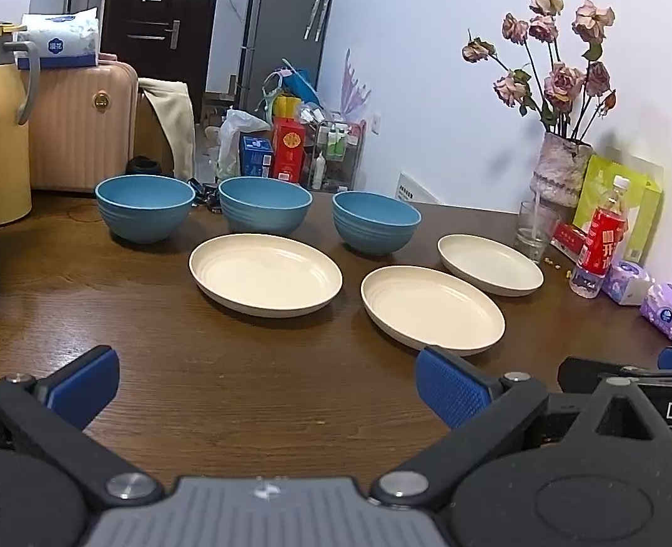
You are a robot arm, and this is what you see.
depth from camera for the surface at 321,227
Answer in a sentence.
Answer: The distance between the lens and the surface at 321,227 is 32.8 inches.
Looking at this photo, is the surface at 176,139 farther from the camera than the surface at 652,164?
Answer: Yes
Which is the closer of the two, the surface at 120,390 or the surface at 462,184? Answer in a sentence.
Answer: Checking the surface at 120,390 against the surface at 462,184, the one with less depth is the surface at 120,390.
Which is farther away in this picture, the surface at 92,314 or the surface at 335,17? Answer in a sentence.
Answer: Of the surface at 92,314 and the surface at 335,17, the camera is farther from the surface at 335,17.
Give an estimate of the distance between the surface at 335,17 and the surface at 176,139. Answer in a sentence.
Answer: Taking depth into account, the surface at 335,17 and the surface at 176,139 are 95.7 inches apart.
